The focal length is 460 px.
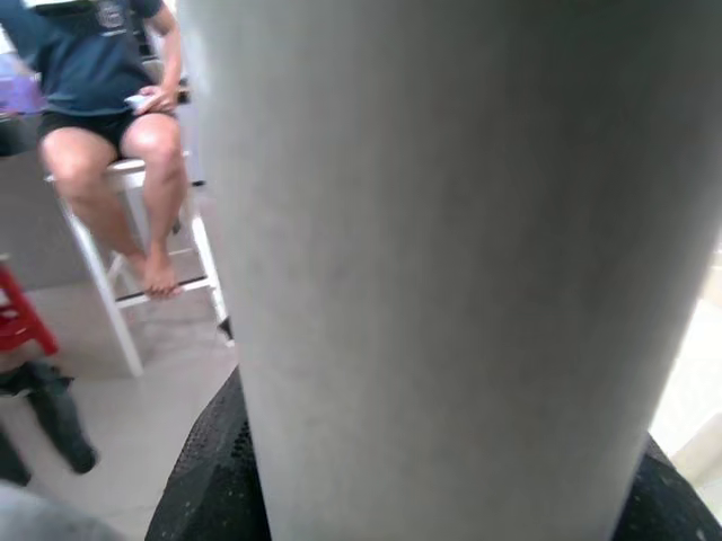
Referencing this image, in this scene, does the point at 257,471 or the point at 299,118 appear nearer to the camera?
the point at 299,118

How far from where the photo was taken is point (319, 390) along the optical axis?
0.06 meters

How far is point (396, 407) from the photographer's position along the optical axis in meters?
0.06

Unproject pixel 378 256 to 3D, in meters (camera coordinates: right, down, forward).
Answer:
(0.002, -0.001, 0.048)

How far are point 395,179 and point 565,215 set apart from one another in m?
0.02

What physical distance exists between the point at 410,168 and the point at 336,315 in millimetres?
18

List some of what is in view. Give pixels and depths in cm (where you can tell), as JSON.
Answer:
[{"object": "leg", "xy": [451, 259], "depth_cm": 4.7}, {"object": "person", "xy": [107, 102]}, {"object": "white stool", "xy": [104, 285]}]

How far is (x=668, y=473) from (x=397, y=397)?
44mm

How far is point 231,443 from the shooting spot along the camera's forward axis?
0.07 meters

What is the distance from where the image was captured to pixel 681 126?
0.04 meters

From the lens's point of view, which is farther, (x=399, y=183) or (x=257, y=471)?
(x=257, y=471)

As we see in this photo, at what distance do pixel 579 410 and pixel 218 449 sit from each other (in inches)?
1.92

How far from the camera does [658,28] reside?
0.04 metres

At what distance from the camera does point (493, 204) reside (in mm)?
44

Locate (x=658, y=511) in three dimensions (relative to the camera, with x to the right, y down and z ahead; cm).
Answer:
(4.1, 3.4, 6.3)

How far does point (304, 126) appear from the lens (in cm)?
4.4

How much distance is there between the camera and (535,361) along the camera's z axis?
0.05 m
